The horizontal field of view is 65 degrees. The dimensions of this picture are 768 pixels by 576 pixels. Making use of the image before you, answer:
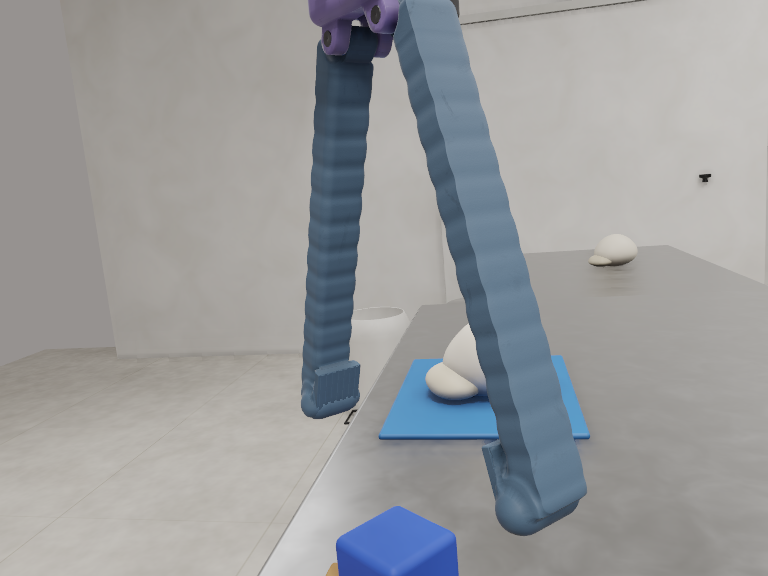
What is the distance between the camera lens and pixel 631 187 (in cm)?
392.1

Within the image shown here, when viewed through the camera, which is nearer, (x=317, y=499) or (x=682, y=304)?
(x=317, y=499)

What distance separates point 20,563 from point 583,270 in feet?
7.70

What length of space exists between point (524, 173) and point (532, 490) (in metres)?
3.93

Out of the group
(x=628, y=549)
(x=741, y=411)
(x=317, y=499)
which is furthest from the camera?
(x=741, y=411)

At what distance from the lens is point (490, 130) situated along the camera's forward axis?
158.19 inches

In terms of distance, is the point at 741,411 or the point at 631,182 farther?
the point at 631,182

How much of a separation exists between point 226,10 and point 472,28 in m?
1.72

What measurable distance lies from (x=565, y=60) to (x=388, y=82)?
1156mm

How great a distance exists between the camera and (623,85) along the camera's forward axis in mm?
3823

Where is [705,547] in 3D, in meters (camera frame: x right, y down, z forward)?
(0.288, 0.233, 0.545)

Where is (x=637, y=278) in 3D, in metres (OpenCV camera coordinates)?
(0.913, -0.034, 2.188)

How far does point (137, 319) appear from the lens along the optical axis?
4809mm

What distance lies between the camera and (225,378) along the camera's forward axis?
13.529 ft

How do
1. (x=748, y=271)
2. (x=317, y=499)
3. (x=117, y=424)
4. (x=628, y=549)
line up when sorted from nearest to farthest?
(x=628, y=549), (x=317, y=499), (x=117, y=424), (x=748, y=271)

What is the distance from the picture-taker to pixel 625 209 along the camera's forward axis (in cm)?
395.1

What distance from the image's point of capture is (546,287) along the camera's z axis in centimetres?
216.3

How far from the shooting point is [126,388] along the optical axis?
13.407 feet

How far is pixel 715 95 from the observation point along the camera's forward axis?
3739mm

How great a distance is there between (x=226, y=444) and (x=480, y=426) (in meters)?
2.43

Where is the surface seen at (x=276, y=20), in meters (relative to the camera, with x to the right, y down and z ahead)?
(-0.742, -1.847, 4.196)

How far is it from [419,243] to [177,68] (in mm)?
2157

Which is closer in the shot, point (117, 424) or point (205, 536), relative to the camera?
point (205, 536)
